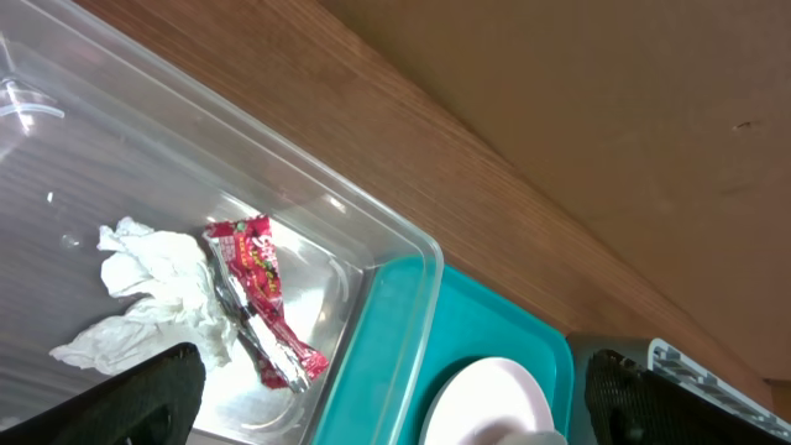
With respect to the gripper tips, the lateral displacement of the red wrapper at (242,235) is 11.3 cm left.
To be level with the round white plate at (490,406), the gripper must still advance 22.2 cm.
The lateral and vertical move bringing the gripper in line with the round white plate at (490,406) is 9.8 cm right and 28.4 cm down.
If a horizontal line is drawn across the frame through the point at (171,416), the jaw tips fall above it.
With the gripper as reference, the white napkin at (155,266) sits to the left.
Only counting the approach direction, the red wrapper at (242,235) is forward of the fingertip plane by 19.0 cm.
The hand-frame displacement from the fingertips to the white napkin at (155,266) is 16.2 cm left, 7.2 cm down and 15.8 cm forward.
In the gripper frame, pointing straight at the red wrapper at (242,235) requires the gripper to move down.
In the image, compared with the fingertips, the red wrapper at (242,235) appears higher.
